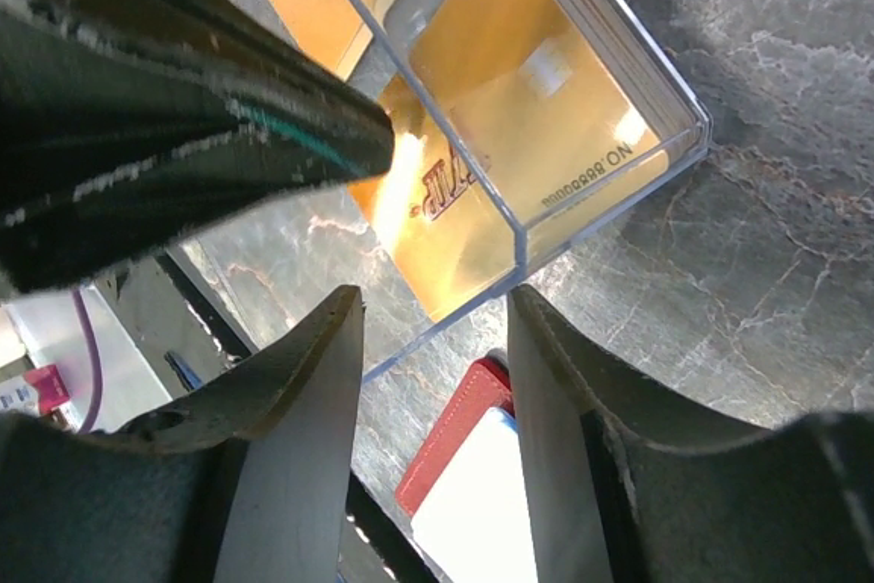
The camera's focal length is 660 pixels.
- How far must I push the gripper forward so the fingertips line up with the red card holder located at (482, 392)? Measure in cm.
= 0.5
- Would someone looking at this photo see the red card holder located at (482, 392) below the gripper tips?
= Yes.
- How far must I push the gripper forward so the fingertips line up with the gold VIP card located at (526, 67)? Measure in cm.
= 2.6
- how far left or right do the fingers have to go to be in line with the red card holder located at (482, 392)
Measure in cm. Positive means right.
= 1.4
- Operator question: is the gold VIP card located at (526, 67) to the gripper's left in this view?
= No.
